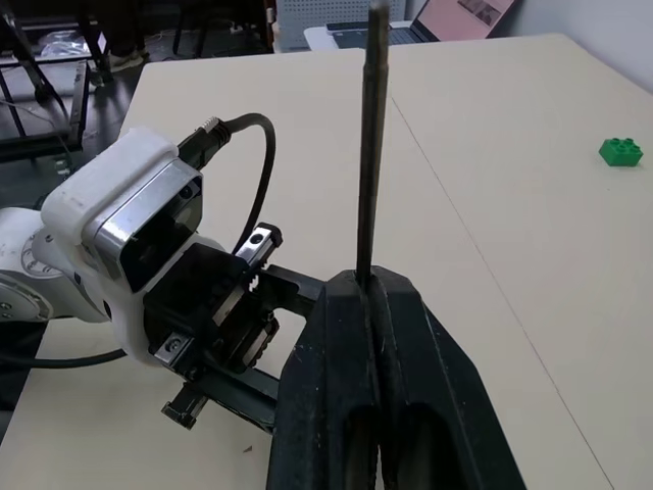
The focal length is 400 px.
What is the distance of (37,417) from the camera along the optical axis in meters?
0.277

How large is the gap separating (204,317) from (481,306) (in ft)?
0.850

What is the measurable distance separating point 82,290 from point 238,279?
9.8 centimetres

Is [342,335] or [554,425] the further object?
[554,425]

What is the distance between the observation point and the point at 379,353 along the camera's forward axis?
0.070 m

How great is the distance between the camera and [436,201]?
0.440 metres

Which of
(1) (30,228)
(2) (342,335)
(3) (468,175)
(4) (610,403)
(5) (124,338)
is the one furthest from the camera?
(3) (468,175)

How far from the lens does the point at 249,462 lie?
10.10 inches

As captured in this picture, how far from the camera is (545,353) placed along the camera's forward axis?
1.040ft

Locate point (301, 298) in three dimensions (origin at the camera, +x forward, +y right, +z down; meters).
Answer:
(0.182, -0.009, 0.025)

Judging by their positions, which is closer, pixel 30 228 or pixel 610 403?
pixel 30 228

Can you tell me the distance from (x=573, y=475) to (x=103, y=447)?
1.016 ft

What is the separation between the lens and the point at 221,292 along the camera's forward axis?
17.3 centimetres

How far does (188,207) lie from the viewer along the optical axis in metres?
0.160

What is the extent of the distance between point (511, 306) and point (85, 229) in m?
0.330

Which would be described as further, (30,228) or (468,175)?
(468,175)

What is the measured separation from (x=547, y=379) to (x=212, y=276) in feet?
0.878

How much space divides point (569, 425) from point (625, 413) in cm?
4.4

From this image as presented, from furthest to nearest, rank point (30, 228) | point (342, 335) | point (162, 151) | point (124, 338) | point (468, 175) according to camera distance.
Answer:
point (468, 175), point (30, 228), point (124, 338), point (162, 151), point (342, 335)

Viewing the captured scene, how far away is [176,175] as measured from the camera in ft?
0.473

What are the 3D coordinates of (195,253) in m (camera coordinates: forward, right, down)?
(0.185, -0.058, 0.005)

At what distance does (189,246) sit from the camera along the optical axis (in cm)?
18.8

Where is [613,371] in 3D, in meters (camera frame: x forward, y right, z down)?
(0.308, 0.226, 0.099)
